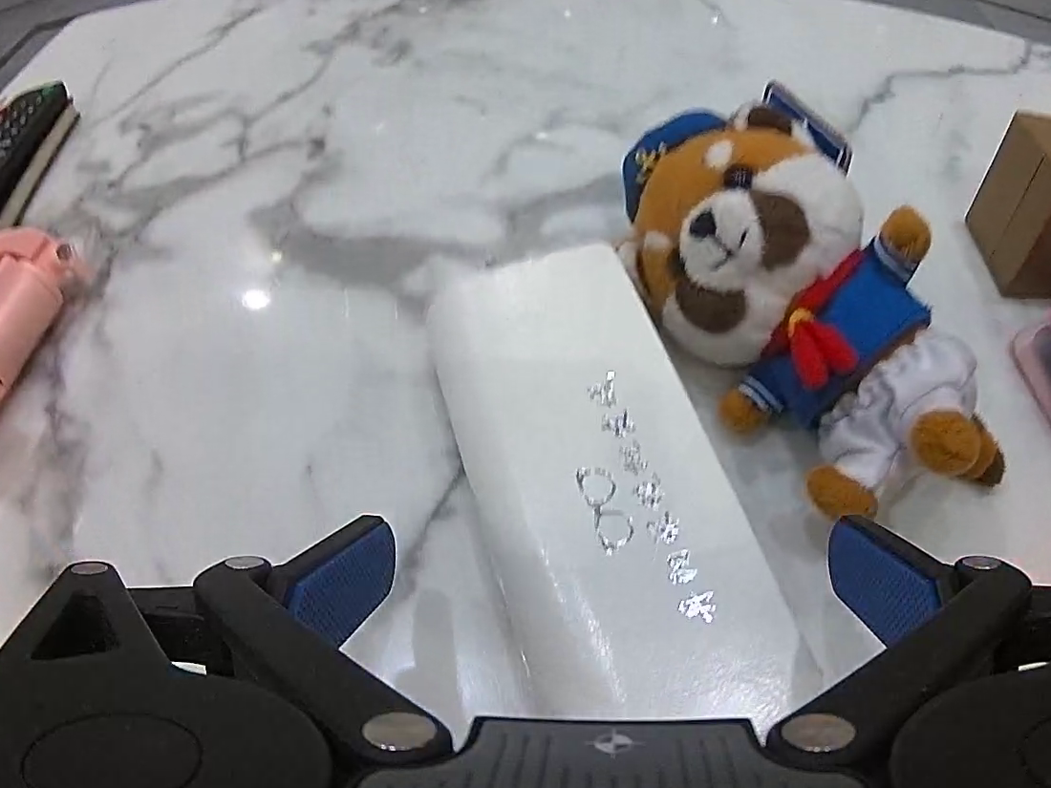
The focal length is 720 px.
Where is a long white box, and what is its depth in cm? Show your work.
Pixel: (599, 451)
Edges: (482, 535), (724, 472)
Apparent size = sqrt((724 - 482)^2 + (535 - 472)^2) = 250 px
True size: about 6.0 cm
Distance from the camera = focal length * true size / apparent size = 720 * 6.0 / 250 = 17.3 cm
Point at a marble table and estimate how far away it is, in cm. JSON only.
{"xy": [304, 213], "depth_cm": 25.6}
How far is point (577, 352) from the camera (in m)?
0.186
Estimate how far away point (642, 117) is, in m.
0.299
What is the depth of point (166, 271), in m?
0.237
